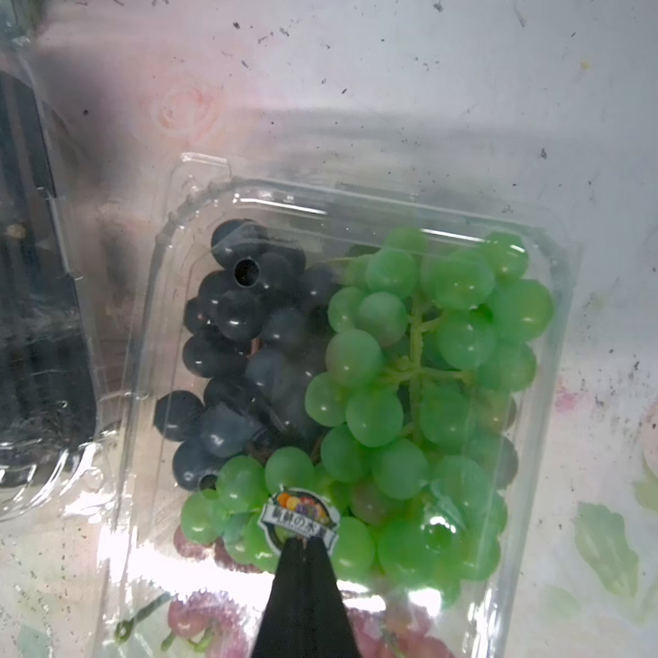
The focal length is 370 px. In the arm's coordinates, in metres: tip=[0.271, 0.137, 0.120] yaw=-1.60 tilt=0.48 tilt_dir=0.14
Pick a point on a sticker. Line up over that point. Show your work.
Sticker: at (301, 515)
Spot straight below the gripper: (302, 519)
Gap right in the image ~ 0.000 m
Gap up in the image ~ 0.001 m
Image right, in the arm's axes = (cos(yaw), sin(yaw)) = (cos(-1.60), sin(-1.60)) = (-0.029, -1.000)
Image up, in the arm's axes = (-sin(yaw), cos(yaw)) = (1.000, -0.029)
Move = gap right * image right + gap up * image up = 0.000 * (-0.029, -1.000) + 0.001 * (1.000, -0.029) = (0.001, 0.000) m
New position = tip + move = (0.271, 0.137) + (0.001, 0.000) = (0.272, 0.137) m
Distance to move = sqrt(0.001**2 + 0.000**2) = 0.001 m
Lined up before moving (within 0.02 m)? 0.001 < 0.02, so yes
